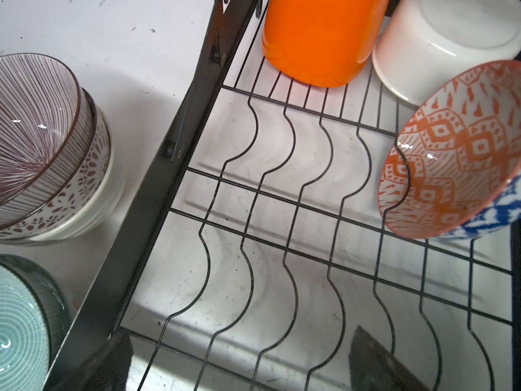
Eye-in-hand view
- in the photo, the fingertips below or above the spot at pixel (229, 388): Above.
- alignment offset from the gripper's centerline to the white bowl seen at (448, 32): 17 centimeters to the right, 12 centimeters up.
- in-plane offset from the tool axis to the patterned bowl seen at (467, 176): 19 centimeters to the right, 2 centimeters up.
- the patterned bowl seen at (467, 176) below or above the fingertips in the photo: Above.
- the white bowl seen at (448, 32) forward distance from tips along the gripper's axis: 17 centimeters.
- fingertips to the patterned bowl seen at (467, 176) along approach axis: 12 centimeters.
